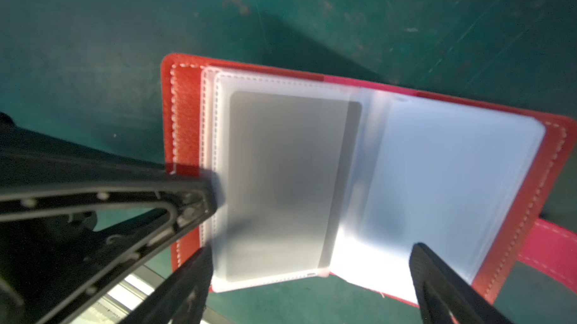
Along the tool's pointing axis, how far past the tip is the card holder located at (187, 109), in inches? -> 0.5
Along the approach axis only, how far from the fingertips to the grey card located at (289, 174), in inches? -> 0.5
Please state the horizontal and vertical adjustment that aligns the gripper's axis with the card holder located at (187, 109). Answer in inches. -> 1.7 to the left and 2.5 up
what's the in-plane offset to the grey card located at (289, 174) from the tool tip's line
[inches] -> 0.2 to the left and 1.4 up
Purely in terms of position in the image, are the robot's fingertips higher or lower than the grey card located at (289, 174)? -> lower
